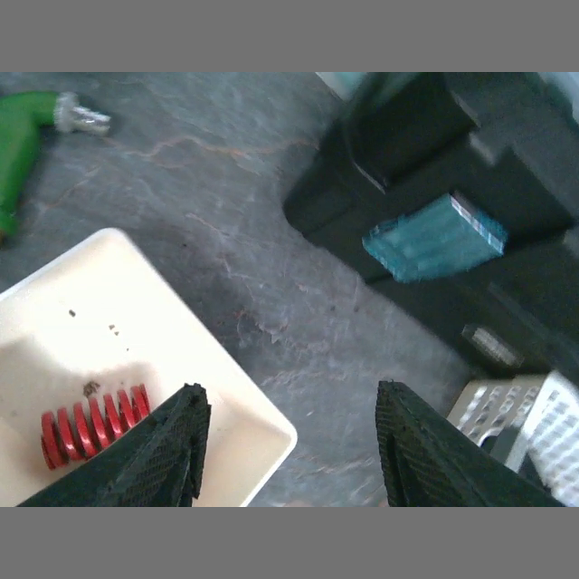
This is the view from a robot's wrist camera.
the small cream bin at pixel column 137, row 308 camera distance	224 millimeters
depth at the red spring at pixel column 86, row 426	189 millimeters
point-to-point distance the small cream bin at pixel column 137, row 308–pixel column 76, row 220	70 millimeters
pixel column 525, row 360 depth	291 millimeters
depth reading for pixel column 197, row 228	259 millimeters
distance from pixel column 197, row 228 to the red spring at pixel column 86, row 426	145 millimeters
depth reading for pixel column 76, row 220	226 millimeters
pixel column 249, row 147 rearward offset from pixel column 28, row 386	95 millimeters
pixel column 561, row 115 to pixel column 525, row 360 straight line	204 millimeters
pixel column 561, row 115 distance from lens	158 millimeters
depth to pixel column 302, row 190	267 millimeters
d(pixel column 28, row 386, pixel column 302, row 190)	215 millimeters
